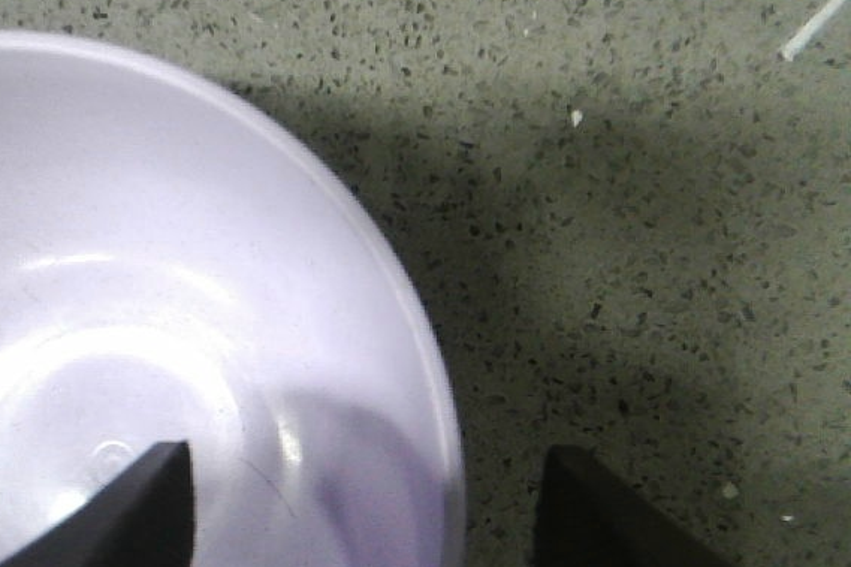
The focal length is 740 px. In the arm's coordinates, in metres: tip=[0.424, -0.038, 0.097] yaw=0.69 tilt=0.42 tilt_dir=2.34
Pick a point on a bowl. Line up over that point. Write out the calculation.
Bowl: pixel (130, 268)
Spot straight below the gripper: (372, 498)
Offset right in the picture ≈ -0.048 m
Offset up in the picture ≈ 0.039 m
Picture right, in the arm's axes = (cos(yaw), sin(yaw)) = (cos(0.69), sin(0.69)) = (0.771, 0.637)
Picture up, in the arm's axes = (-sin(yaw), cos(yaw)) = (-0.637, 0.771)
Move = offset right × picture right + offset up × picture up = -0.048 × (0.771, 0.637) + 0.039 × (-0.637, 0.771) = (-0.062, -0.001) m
New position = tip + move = (0.424, -0.038) + (-0.062, -0.001) = (0.362, -0.039) m
Length of the move = √((-0.062)² + (-0.001)²) = 0.062 m
Already lined up (within 0.02 m)? 0.062 ≥ 0.02, so no
